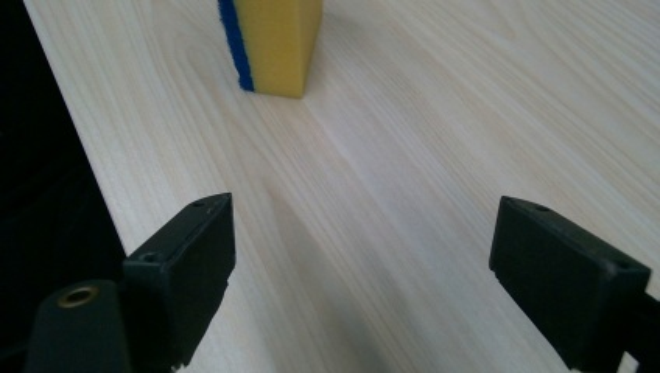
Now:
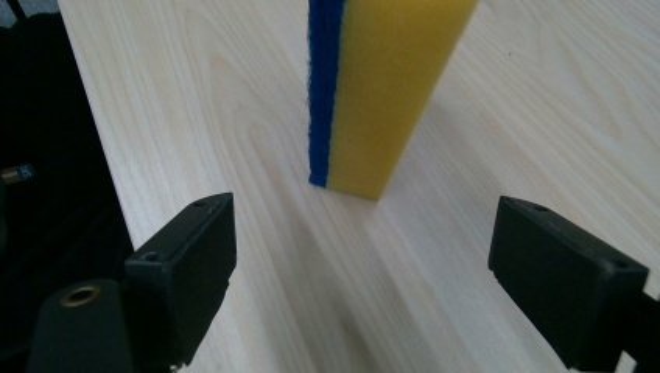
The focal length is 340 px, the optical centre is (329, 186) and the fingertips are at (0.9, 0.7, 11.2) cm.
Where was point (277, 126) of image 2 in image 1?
[213, 48]
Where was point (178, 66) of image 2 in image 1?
[122, 5]
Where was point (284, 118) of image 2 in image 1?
[218, 41]
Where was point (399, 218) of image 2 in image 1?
[324, 116]
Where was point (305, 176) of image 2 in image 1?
[237, 84]
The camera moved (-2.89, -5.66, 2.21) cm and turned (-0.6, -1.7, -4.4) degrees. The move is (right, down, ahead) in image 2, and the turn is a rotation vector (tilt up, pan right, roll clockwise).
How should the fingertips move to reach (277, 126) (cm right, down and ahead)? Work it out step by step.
Same point in image 1: (213, 48)
Lens distortion: small
With the camera's turn undone = (213, 48) rotated by (0.6, 1.7, 4.4) degrees = (235, 37)
Disparity in y = 37 - 126 = -89 px
Pixels from centre = 37 - 186 = -149 px
Depth = (focal length * move down - pixels from centre * move ahead) / disparity = (340 * (-5.66) - (-149) * 2.21) / (-89) = (-1924.4 - (-329.29)) / (-89) = -1595.11 / (-89) = 17.9 cm
Right of the camera = (x - centre x) * depth / focal length = (277 - 329) * 17.9 / 340 = -2.7 cm
Down from the camera = (y - centre y) * depth / focal length = (126 - 186) * 17.9 / 340 = -3.2 cm
Offset = (right, down, depth) - fingertips = (-2.7, -3.2, 17.9) - (0.9, 0.7, 11.2) = (-3.6, -3.9, 6.7) cm
Would closing now pinch that exact spot? no
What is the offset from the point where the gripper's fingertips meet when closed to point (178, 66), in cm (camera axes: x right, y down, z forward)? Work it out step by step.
Same point in image 1: (122, 5)
Lens distortion: small
With the camera's turn undone = (122, 5) rotated by (0.6, 1.7, 4.4) degrees = (149, -11)
Disparity in y = -11 - 66 = -77 px
Pixels from centre = -11 - 186 = -197 px
Depth = (focal length * move down - pixels from centre * move ahead) / disparity = (340 * (-5.66) - (-197) * 2.21) / (-77) = (-1924.4 - (-435.37)) / (-77) = -1489.03 / (-77) = 19.3 cm
Right of the camera = (x - centre x) * depth / focal length = (178 - 329) * 19.3 / 340 = -8.6 cm
Down from the camera = (y - centre y) * depth / focal length = (66 - 186) * 19.3 / 340 = -6.8 cm
Offset = (right, down, depth) - fingertips = (-8.6, -6.8, 19.3) - (0.9, 0.7, 11.2) = (-9.5, -7.5, 8.1) cm
Would closing now pinch that exact spot? no
